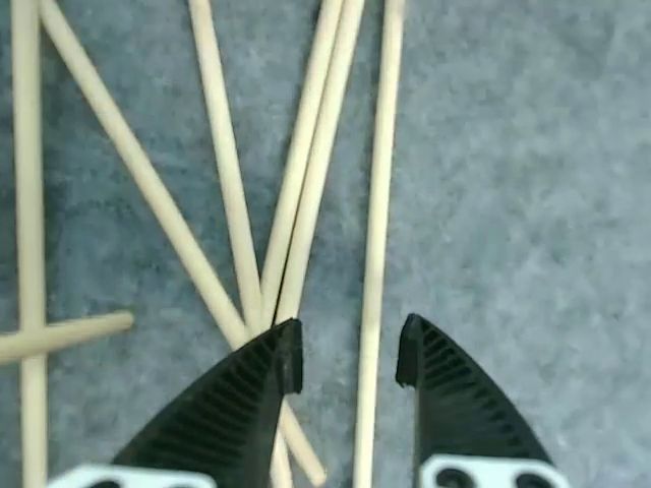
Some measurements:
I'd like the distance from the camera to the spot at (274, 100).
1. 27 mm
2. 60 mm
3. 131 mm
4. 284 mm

3.

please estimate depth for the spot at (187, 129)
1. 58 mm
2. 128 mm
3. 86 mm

2.

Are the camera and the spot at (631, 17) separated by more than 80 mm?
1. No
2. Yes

2.

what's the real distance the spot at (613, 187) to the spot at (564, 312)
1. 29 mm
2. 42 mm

2.

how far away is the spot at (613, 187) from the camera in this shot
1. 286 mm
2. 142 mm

2.

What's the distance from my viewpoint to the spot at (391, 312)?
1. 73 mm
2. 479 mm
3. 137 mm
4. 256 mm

3.

